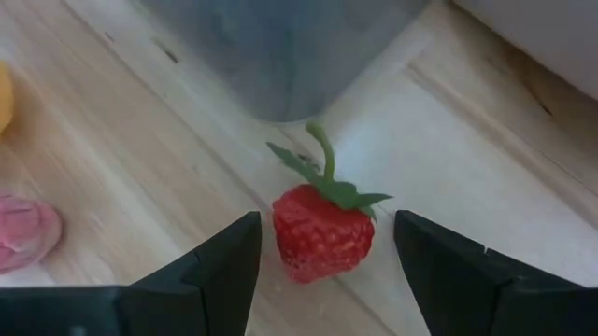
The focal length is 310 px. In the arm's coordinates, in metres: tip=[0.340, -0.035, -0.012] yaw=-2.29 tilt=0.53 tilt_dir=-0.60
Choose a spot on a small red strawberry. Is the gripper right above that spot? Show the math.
Small red strawberry: pixel (322, 211)
Going straight down, the gripper lands at: (329, 221)
Gap right in the picture ≈ -0.003 m
Gap up in the picture ≈ 0.003 m
Picture right, in the arm's axes = (cos(yaw), sin(yaw)) = (cos(-2.29), sin(-2.29)) = (-0.659, -0.752)
Picture up, in the arm's axes = (-sin(yaw), cos(yaw)) = (0.752, -0.659)
Move = gap right × picture right + gap up × picture up = -0.003 × (-0.659, -0.752) + 0.003 × (0.752, -0.659) = (0.004, 0.000) m
Target = tip + move = (0.340, -0.035) + (0.004, 0.000) = (0.344, -0.035) m
Distance to move = √(0.004² + 0.000²) = 0.004 m
Lined up (within 0.02 m)? 0.004 < 0.02, so yes
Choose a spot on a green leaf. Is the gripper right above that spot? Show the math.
Green leaf: pixel (293, 162)
Going straight down, the gripper lands at: (329, 221)
Gap right in the picture ≈ -0.013 m
Gap up in the picture ≈ 0.023 m
Picture right, in the arm's axes = (cos(yaw), sin(yaw)) = (cos(-2.29), sin(-2.29)) = (-0.659, -0.752)
Picture up, in the arm's axes = (-sin(yaw), cos(yaw)) = (0.752, -0.659)
Move = gap right × picture right + gap up × picture up = -0.013 × (-0.659, -0.752) + 0.023 × (0.752, -0.659) = (0.026, -0.005) m
Target = tip + move = (0.340, -0.035) + (0.026, -0.005) = (0.366, -0.040) m
Distance to move = √(0.026² + (-0.005)²) = 0.026 m
Lined up (within 0.02 m)? 0.026 ≥ 0.02, so no
